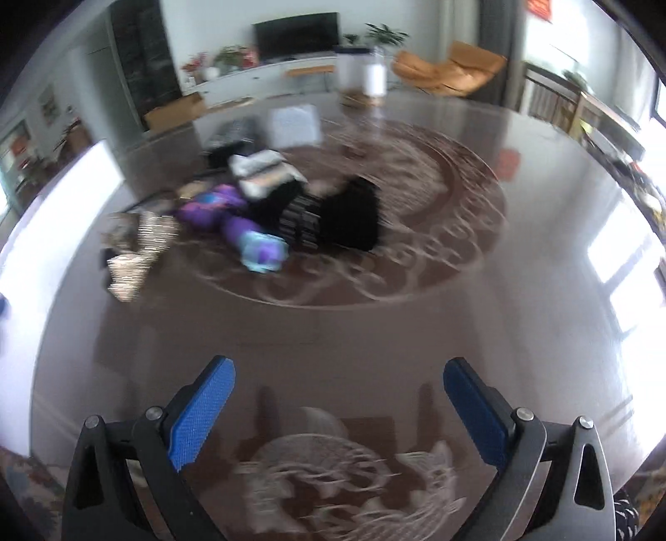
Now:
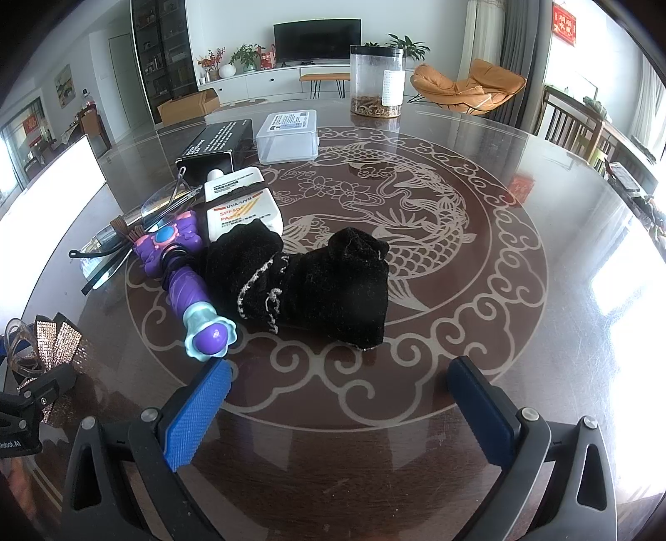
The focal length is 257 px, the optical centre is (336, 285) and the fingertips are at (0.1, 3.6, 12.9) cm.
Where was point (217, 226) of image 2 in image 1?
[252, 190]
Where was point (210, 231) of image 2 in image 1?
[247, 193]
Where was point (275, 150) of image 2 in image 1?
[282, 138]
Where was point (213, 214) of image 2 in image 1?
[246, 183]
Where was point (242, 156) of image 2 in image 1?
[253, 145]
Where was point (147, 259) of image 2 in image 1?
[196, 217]
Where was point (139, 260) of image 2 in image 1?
[184, 223]
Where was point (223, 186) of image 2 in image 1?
[248, 164]
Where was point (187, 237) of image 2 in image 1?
[230, 198]
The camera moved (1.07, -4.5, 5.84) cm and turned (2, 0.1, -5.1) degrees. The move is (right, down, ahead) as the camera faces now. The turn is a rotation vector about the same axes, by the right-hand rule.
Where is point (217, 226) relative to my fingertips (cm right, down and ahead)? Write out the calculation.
Match in image 1: (252, 190)
Lens distortion: small
With the camera's turn undone = (252, 190) rotated by (-2, -0.1, 5.1) degrees = (261, 193)
Parallax in x = 261 − 217 = 44 px
Pixels from centre = 261 − 336 = -75 px
Depth = (focal length × move right − pixels from centre × move ahead) / parallax = (257 × 1.07 − (-75) × 5.84) / 44 = (274.99 − (-438)) / 44 = 712.99 / 44 = 16.2 cm
Right of the camera ≈ -8.3 cm
Down from the camera ≈ -4.1 cm
Offset = (right, down, depth) − fingertips = (-8.3, -4.1, 16.2) − (0.1, 3.6, 12.9) = (-8.4, -7.7, 3.3) cm
Is that point where the fingertips would close? no
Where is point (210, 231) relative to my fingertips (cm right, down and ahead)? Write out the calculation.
Match in image 1: (247, 193)
Lens distortion: too large to triangulate
Estimated depth ≈ 14.9 cm
Right of the camera ≈ -8.1 cm
Down from the camera ≈ -3.5 cm
Offset = (right, down, depth) − fingertips = (-8.1, -3.5, 14.9) − (0.1, 3.6, 12.9) = (-8.2, -7.1, 2.0) cm
Is that point where the fingertips would close? no
